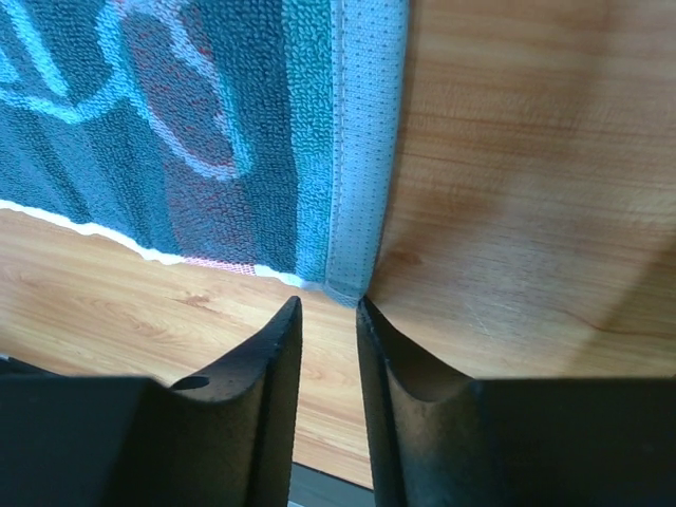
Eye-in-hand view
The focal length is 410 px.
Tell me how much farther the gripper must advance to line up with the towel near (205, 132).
0.013 meters forward.
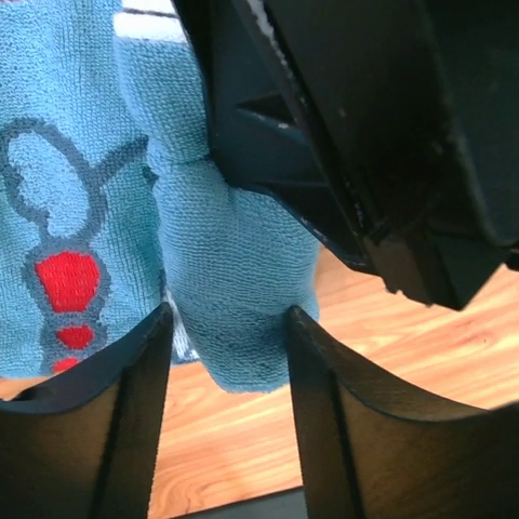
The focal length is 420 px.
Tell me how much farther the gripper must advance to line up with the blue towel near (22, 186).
0.037 meters forward.
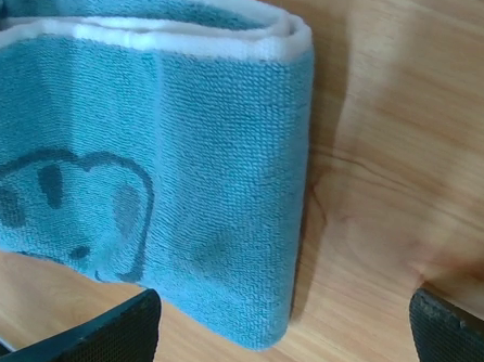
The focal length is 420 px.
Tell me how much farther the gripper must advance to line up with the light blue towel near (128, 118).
0.053 meters forward.
